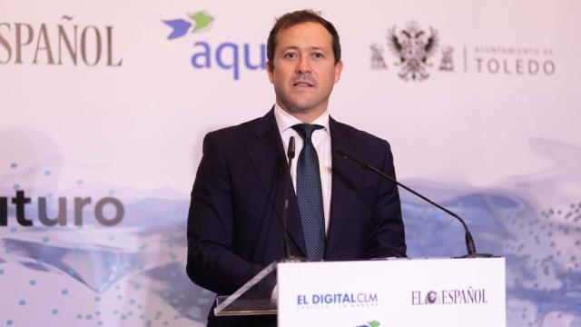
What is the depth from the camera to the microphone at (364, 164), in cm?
314.0
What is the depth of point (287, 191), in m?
3.026
